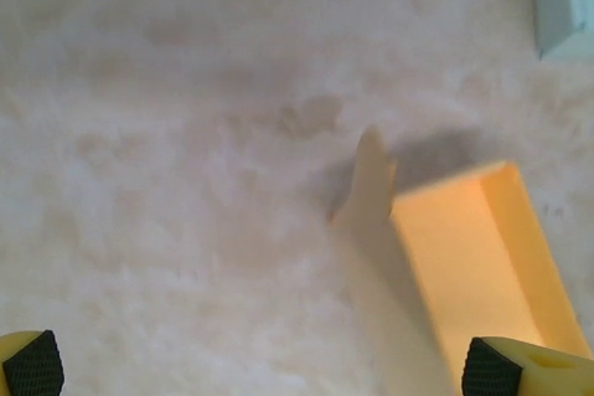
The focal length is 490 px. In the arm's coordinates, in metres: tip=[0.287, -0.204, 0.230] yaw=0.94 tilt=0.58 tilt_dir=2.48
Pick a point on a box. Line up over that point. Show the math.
Box: at (478, 265)
Going straight down, the gripper lands at: (255, 278)
Offset right in the picture: about 0.140 m
Offset up in the picture: about 0.008 m
Picture right, in the arm's axes = (cos(yaw), sin(yaw)) = (cos(0.94), sin(0.94)) = (0.590, 0.808)
Picture up, in the arm's axes = (-sin(yaw), cos(yaw)) = (-0.808, 0.590)
Move = offset right * picture right + offset up * picture up = 0.140 * (0.590, 0.808) + 0.008 * (-0.808, 0.590) = (0.076, 0.118) m
New position = tip + move = (0.287, -0.204) + (0.076, 0.118) = (0.363, -0.086) m
Distance to move = sqrt(0.076^2 + 0.118^2) = 0.140 m
Already lined up (within 0.02 m)? 0.140 >= 0.02, so no
